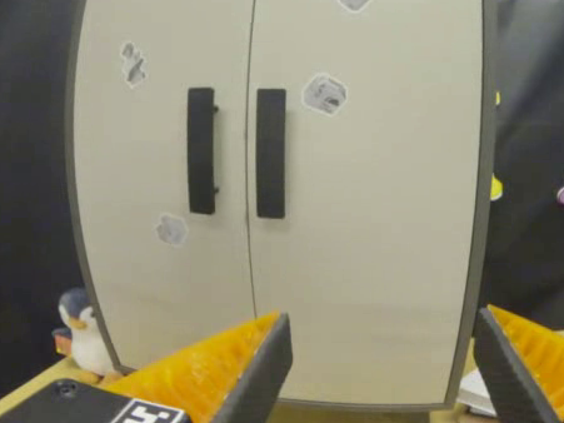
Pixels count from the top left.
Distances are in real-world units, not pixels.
Query: Length of the straight line joining pixel (550, 239) and pixel (188, 135)?
Result: 91.4 centimetres
Query: How do pixel (550, 239) and pixel (188, 135) compare, which is closer to the camera?
Result: pixel (188, 135)
Query: What's the depth of pixel (98, 192) in this frame?
Result: 47.7 centimetres
Query: Give the depth of pixel (269, 134) relative to the camera.
Result: 38.4 centimetres
Query: What is the depth value of pixel (505, 169)?
Result: 83.3 centimetres
Query: camera to pixel (490, 66) distance pls
Result: 33.8 centimetres
Query: What's the straight distance from pixel (505, 169) over to pixel (522, 252)?
Result: 25.8 centimetres
Query: Work out how far pixel (522, 252) is from the camera's viewpoint.
Result: 88.5 centimetres
